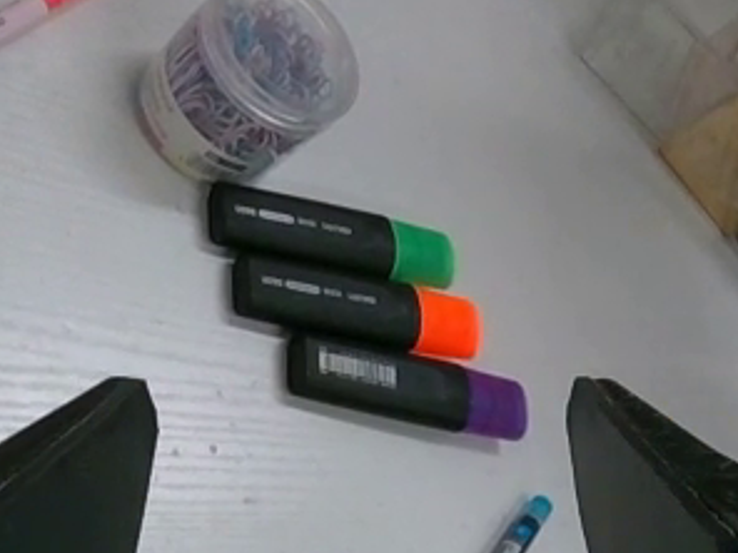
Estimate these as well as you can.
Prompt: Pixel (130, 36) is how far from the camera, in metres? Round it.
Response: It's 0.35 m away.

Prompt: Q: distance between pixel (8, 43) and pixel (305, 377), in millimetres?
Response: It's about 145 mm.

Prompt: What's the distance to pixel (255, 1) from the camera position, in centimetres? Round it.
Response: The camera is 33 cm from pixel (255, 1).

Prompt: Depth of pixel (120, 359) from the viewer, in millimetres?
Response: 300 mm.

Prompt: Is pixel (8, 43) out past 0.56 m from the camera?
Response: no

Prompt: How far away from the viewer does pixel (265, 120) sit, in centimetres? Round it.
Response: The camera is 32 cm from pixel (265, 120).

